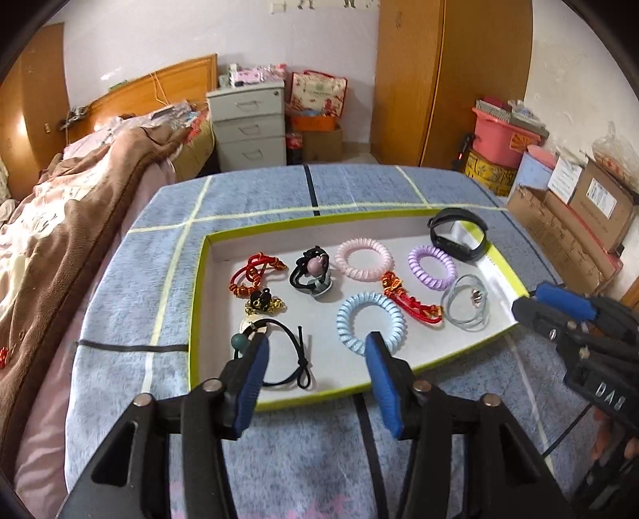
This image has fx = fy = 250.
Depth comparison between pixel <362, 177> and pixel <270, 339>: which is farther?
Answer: pixel <362, 177>
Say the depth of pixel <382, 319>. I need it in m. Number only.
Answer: 0.186
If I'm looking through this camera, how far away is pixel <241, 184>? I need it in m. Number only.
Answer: 0.327
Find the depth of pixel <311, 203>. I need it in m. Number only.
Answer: 0.294
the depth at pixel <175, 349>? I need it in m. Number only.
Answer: 0.163
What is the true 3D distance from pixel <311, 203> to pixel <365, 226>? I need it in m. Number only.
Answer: 0.088
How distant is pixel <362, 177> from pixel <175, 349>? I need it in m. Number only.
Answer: 0.322
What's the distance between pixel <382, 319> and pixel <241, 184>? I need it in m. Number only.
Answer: 0.269
